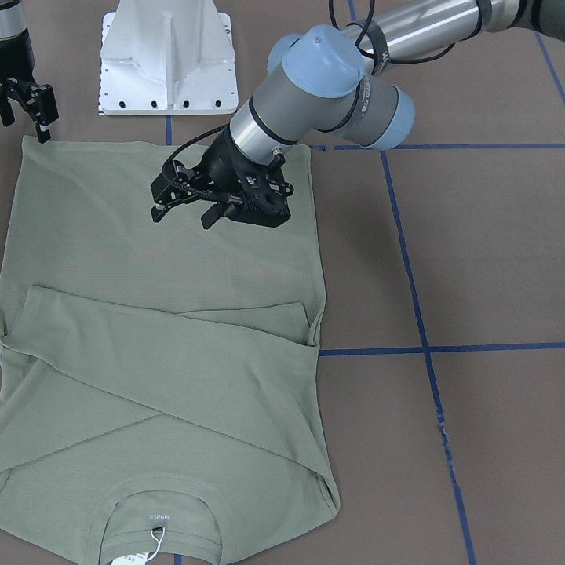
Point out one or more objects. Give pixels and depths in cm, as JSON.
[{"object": "white shirt price tag", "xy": [134, 558], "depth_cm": 71.5}]
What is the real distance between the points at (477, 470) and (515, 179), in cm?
55.0
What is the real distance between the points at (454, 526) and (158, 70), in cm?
89.0
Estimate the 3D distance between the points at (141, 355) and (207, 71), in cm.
58.5
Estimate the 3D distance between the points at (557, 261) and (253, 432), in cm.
61.3
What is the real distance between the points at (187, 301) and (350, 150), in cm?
43.3
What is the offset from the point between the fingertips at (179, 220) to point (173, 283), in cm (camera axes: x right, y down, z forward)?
-1.5, 9.1, 10.4
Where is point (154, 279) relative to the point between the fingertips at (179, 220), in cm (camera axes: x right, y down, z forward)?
-4.5, 8.5, 10.3
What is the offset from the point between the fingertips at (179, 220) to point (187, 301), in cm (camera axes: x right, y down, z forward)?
0.9, 12.0, 9.4
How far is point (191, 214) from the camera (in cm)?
93.7
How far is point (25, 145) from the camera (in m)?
0.966
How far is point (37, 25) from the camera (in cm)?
111.8
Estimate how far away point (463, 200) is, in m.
0.979
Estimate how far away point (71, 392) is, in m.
0.804
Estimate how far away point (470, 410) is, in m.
0.818
